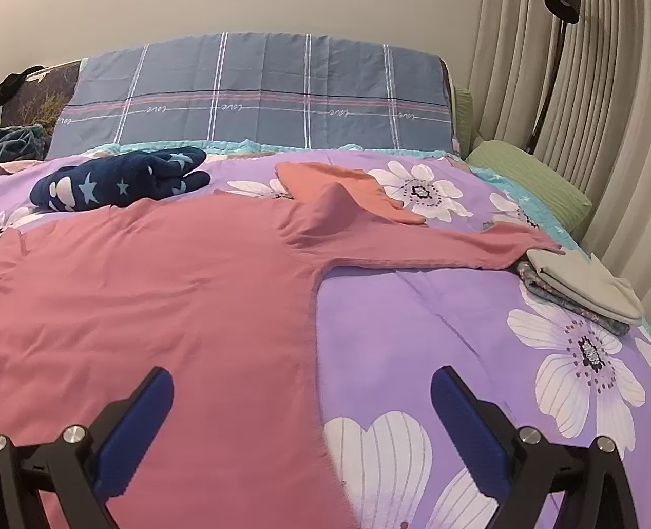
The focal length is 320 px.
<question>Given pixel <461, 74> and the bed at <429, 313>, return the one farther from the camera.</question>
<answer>pixel <461, 74></answer>
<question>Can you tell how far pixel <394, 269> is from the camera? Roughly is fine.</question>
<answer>34 centimetres</answer>
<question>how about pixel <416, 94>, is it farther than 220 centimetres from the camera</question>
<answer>no</answer>
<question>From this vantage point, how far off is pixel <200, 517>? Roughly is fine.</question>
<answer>13 centimetres</answer>
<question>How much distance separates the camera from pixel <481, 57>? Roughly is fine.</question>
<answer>119 centimetres</answer>
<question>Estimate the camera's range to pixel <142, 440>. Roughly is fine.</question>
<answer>8 centimetres</answer>
